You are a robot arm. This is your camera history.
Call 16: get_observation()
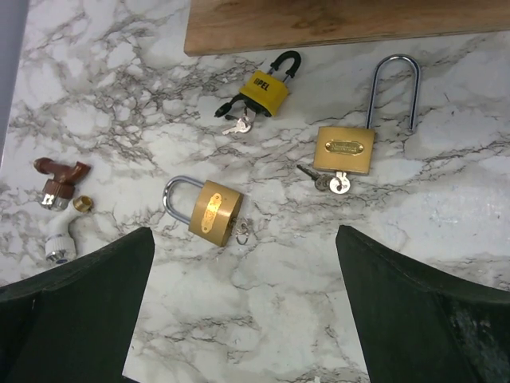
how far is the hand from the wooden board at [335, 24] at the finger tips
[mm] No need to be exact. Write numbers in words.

Two hundred ninety-two millimetres.

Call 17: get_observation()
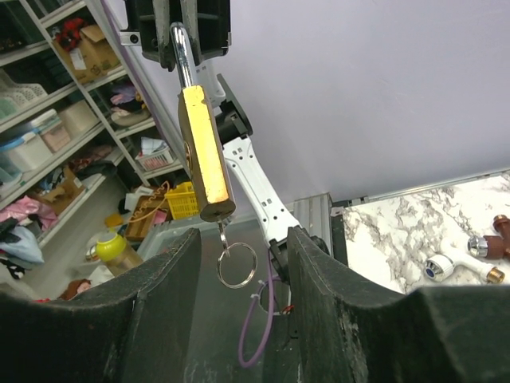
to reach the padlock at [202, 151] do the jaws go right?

No.

